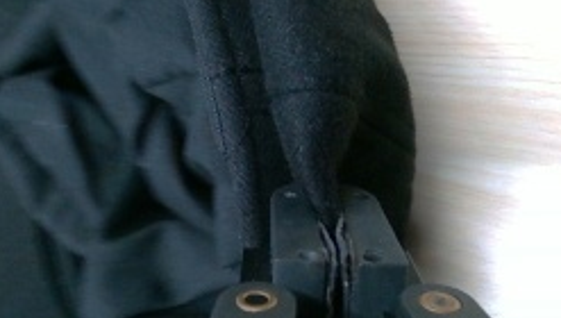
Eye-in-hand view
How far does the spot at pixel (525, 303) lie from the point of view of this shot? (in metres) I'd estimate 0.147 m.
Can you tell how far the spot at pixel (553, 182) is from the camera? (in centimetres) Looks like 14.0 cm.
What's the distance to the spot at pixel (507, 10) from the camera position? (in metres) It's 0.144 m away.
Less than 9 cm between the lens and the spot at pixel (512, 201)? no
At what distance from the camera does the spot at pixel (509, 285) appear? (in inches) Close to 5.9 in.
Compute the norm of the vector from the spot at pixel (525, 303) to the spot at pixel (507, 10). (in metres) Around 0.087 m.
